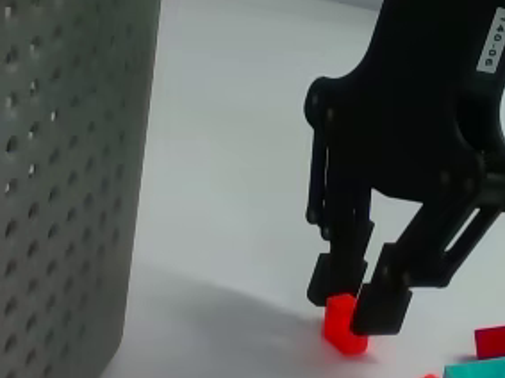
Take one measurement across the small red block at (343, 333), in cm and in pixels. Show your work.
Physical span ≈ 2.2 cm
Endpoints: (333, 296), (350, 358)
Span in the image = √((350 - 333)² + (358 - 296)²) = 64 px
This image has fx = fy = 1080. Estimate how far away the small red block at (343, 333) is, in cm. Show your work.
Depth = focal length · physical span / span in the image = 1080 · 2.2 / 64 = 37.1 cm
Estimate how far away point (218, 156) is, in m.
0.524
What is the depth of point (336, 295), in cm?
38.4
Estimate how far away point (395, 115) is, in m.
0.331
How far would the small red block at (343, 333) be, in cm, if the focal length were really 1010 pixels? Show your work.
Depth = focal length · physical span / span in the image = 1010 · 2.2 / 64 = 34.7 cm
